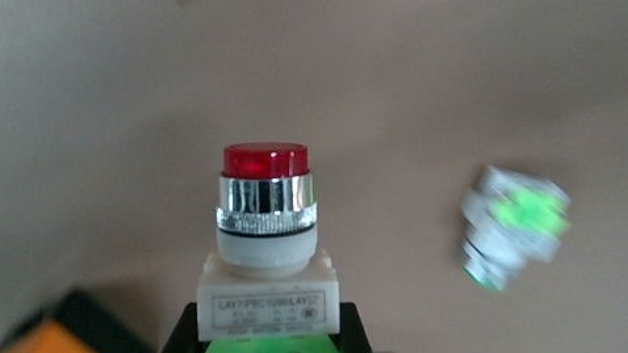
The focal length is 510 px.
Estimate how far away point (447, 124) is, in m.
0.263
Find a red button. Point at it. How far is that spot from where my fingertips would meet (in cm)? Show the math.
Where the fingertips would meet: at (273, 330), depth ≈ 16.4 cm
Red button: at (255, 162), depth ≈ 13.9 cm
Forward = object depth - fingertip depth = 13.9 - 16.4 = -2.5 cm
Right of the fingertips ≈ -0.3 cm
Down from the fingertips ≈ -5.6 cm
Straight-line distance = sqrt(forward^2 + right^2 + down^2) = sqrt((-2.5)^2 + (-0.3)^2 + (-5.6)^2) = 6.1 cm
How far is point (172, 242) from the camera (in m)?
0.301
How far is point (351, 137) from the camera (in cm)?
26.8
